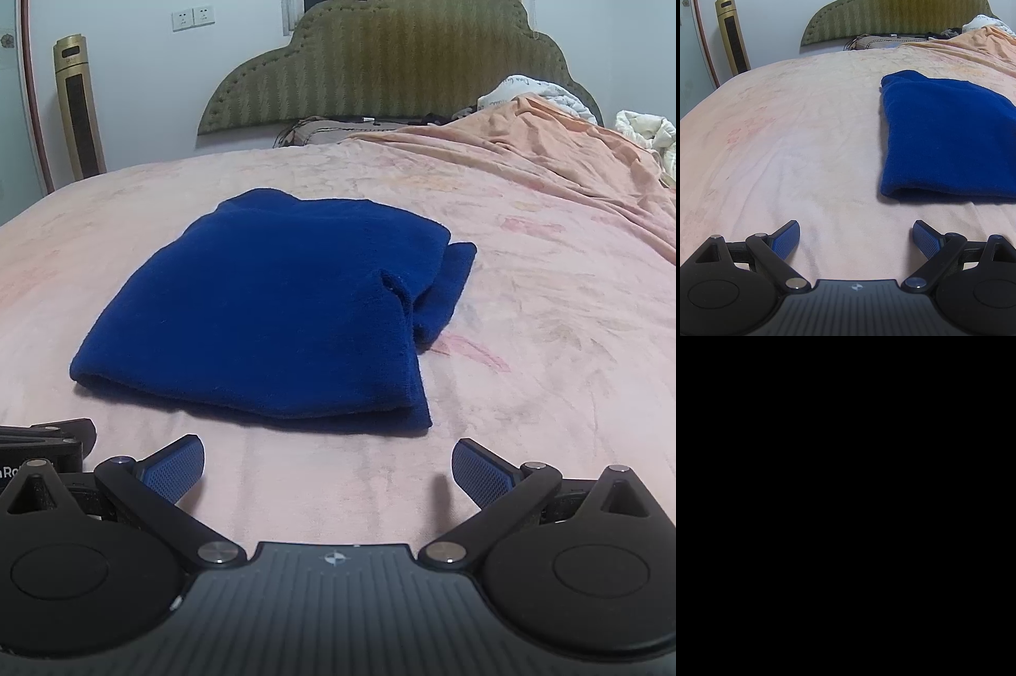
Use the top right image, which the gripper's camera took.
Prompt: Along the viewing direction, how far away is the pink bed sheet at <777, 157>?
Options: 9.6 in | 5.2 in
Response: 9.6 in

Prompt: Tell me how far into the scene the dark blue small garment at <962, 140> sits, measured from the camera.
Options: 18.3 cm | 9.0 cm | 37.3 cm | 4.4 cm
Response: 18.3 cm

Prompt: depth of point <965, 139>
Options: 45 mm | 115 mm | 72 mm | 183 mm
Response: 183 mm

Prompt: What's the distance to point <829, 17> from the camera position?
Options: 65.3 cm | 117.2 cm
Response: 117.2 cm

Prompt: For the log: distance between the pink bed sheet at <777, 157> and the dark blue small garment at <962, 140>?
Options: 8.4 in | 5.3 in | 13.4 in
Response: 8.4 in

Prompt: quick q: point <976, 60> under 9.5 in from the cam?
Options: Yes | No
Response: No

